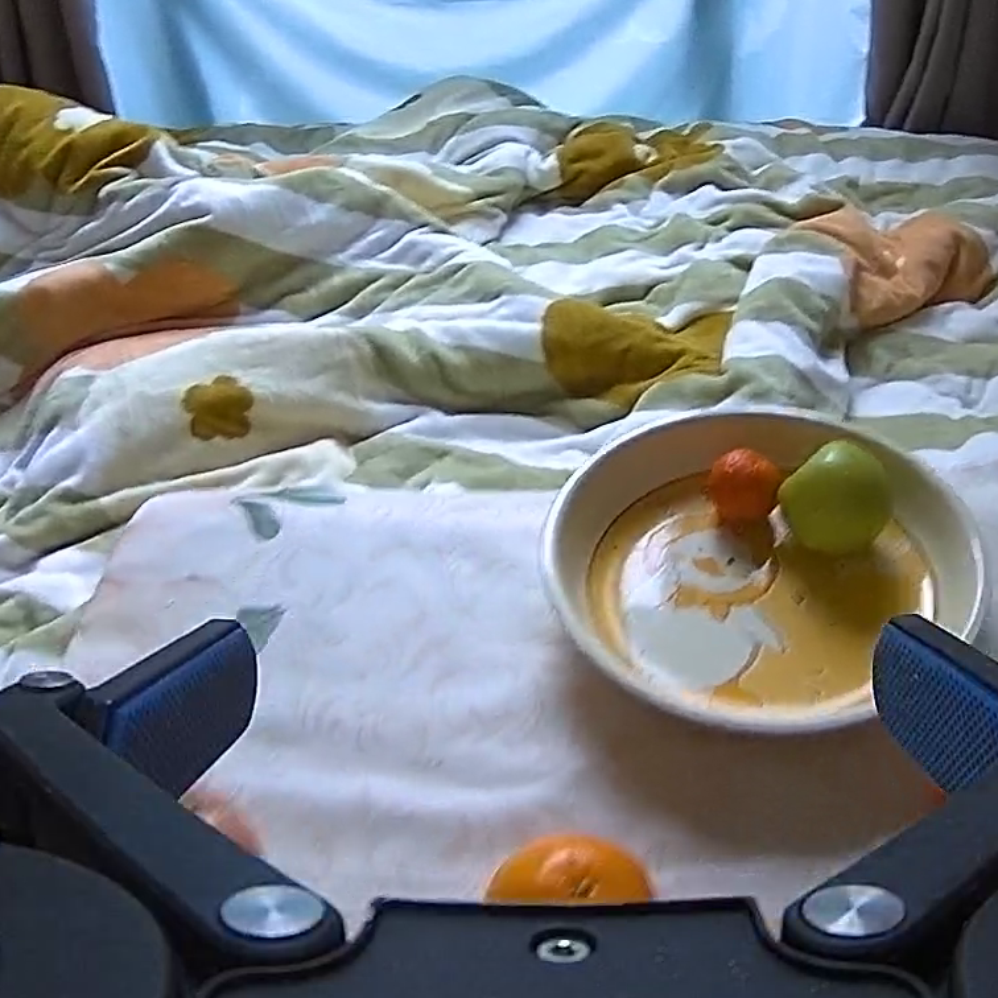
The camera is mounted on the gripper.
Is the left half of the image free of the green apple?
[a] no
[b] yes

b

If a sensor reports each object's distance from the lens in meters, which reading would be lower, the orange at <560, 867> or the green apple?
[a] the orange
[b] the green apple

a

From which side of the photo should a sideways-moving cover start so that the orange at <560, 867> stays visible longer than the green apple, right or left?
[a] right
[b] left

a

If this photo were rotated 180 degrees, which would then sit nearer the top edge, the green apple or the orange at <560, 867>?
[a] the green apple
[b] the orange

b

Suppose someone insists the green apple is not farther from the camera than the orange at <560, 867>. Are they wrong or right?
[a] wrong
[b] right

a

Ranking the objects by how close they appear to the image's bottom edge, closest first, does the green apple rank above the orange at <560, 867>?
[a] no
[b] yes

a

